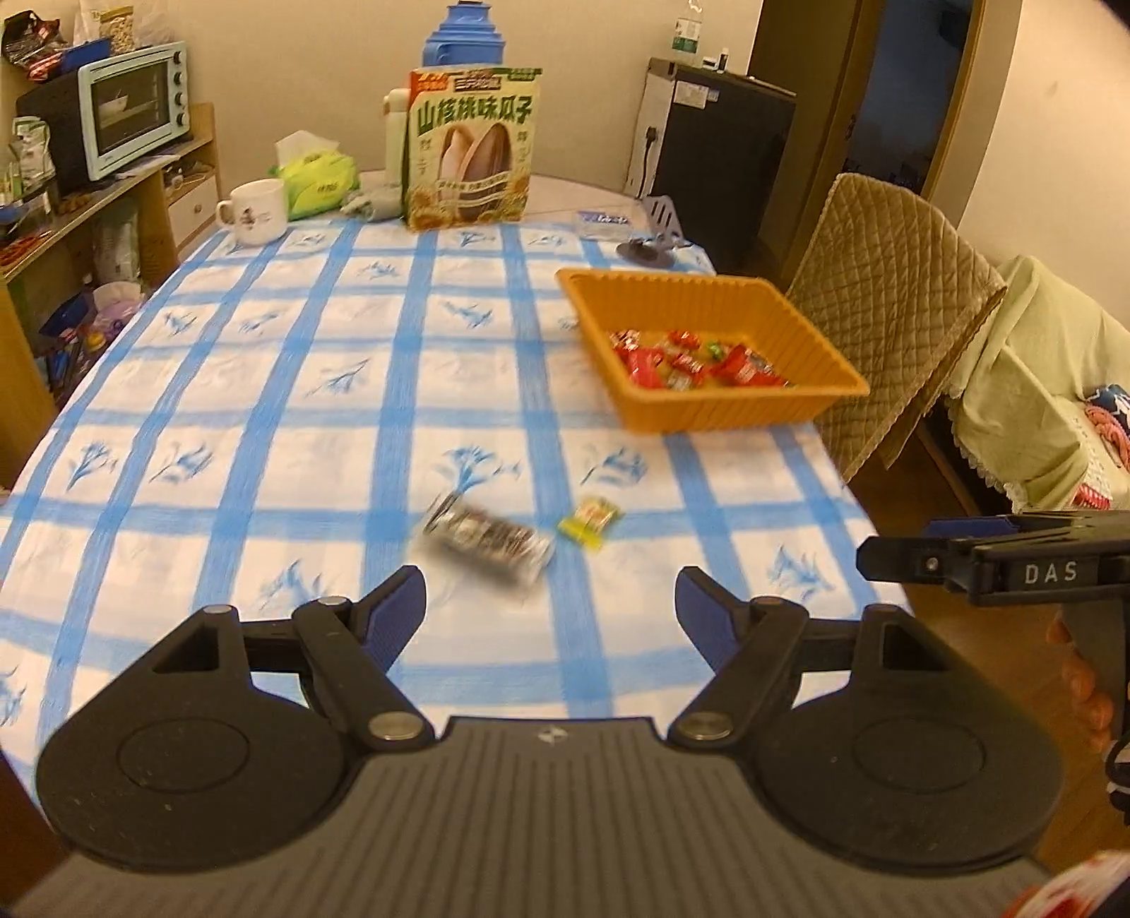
Input: If the green tissue pack and the small yellow-green candy at 590,521 swapped places, would the green tissue pack end up farther right in the picture?
(A) yes
(B) no
Output: A
Input: Sliding the small yellow-green candy at 590,521 away from the white mug? Push it left or right, as the camera sees it?
(A) left
(B) right
Output: B
Input: If the camera fired its flash, would the small yellow-green candy at 590,521 catch more of that light than the green tissue pack?
(A) no
(B) yes
Output: B
Input: A puck slides from the white mug horizontally toward the right border of the image. Will it go over the image's central vertical line?
(A) yes
(B) no
Output: A
